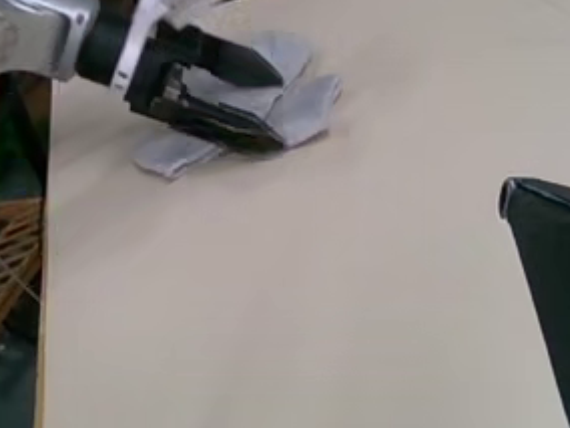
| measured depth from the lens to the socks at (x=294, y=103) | 51 centimeters. |
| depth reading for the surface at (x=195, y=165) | 49 centimeters. |
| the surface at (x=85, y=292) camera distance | 42 centimeters. |
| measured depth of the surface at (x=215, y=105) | 46 centimeters. |
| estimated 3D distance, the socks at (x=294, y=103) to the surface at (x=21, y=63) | 17 centimeters. |
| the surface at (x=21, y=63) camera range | 45 centimeters. |
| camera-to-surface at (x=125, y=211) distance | 47 centimeters. |
